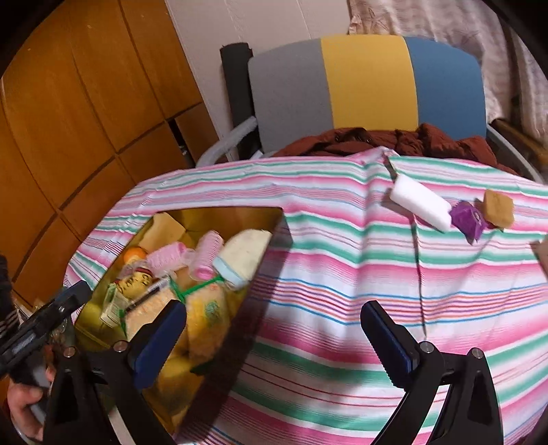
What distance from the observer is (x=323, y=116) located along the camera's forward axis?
0.785 meters

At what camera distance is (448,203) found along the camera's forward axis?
0.222 meters

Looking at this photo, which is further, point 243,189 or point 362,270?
point 243,189

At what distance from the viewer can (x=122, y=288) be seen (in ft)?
0.740

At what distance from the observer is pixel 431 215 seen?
216 millimetres

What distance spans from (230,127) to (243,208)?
1307 mm

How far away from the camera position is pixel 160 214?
0.336 meters

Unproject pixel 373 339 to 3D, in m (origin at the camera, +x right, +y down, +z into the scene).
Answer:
(0.050, 0.051, 0.088)

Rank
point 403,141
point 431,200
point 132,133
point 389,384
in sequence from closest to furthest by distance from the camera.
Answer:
point 389,384
point 431,200
point 403,141
point 132,133

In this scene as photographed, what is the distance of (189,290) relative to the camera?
239 millimetres

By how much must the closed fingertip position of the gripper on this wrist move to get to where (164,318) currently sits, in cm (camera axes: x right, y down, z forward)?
(-5.2, 0.1, -4.5)

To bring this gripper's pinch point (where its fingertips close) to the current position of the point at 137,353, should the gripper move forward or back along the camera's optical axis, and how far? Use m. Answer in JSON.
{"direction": "back", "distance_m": 0.070}

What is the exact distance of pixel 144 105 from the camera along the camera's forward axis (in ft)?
2.578

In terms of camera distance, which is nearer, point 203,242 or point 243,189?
point 203,242

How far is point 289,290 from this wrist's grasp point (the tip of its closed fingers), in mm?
95

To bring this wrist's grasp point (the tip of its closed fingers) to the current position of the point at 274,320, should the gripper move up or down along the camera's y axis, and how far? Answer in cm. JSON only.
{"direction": "down", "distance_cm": 4.6}

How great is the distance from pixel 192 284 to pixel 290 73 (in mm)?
935

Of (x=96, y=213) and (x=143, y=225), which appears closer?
(x=143, y=225)

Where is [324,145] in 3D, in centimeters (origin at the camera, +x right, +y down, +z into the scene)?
(16.0, -28.8, 58.8)

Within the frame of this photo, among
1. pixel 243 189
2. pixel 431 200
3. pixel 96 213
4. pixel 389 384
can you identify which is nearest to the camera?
pixel 389 384

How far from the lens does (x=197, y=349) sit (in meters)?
0.176

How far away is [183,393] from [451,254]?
0.347 metres

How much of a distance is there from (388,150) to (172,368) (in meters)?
0.538

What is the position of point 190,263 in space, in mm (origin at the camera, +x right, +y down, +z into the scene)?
(-112, 34, 270)

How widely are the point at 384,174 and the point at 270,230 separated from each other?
0.230 metres

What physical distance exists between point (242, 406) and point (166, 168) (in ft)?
3.849

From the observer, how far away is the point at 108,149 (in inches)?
26.40
